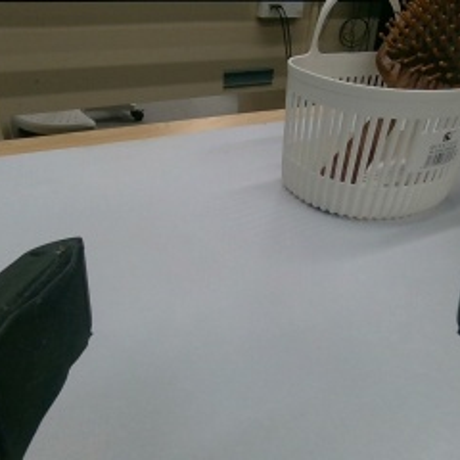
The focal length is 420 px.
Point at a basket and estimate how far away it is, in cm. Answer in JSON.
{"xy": [378, 138], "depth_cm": 27.6}
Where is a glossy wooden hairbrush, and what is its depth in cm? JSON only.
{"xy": [449, 39], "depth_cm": 30.3}
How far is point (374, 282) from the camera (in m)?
0.258
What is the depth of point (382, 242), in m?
0.294
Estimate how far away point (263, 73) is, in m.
1.589
